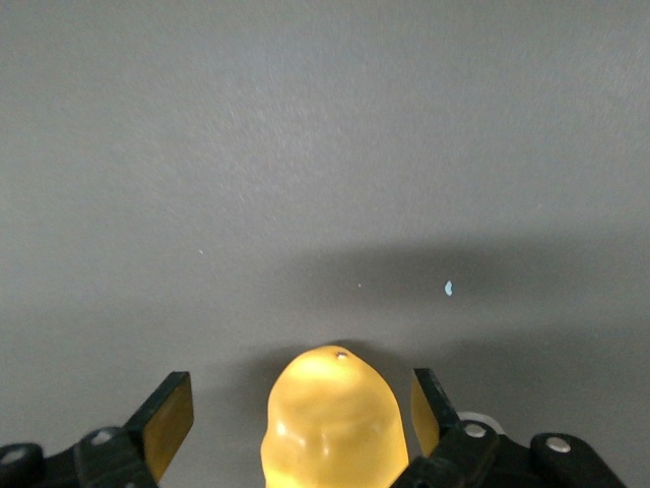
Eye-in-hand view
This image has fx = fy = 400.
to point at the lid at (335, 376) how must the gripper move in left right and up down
not found
